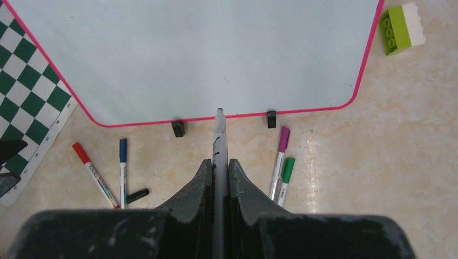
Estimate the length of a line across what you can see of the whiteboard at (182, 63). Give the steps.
Actual size: about 41.1 cm
Opposite edges: (52, 63), (364, 63)
Apparent size = 364 - 52 = 312 px
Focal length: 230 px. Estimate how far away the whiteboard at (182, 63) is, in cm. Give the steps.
Distance = focal length * actual size / apparent size = 230 * 41.1 / 312 = 30.3 cm
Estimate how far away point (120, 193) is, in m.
0.403
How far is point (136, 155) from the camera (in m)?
0.411
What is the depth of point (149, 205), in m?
0.406
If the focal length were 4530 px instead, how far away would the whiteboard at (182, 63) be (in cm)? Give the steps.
Distance = focal length * actual size / apparent size = 4530 * 41.1 / 312 = 596.7 cm
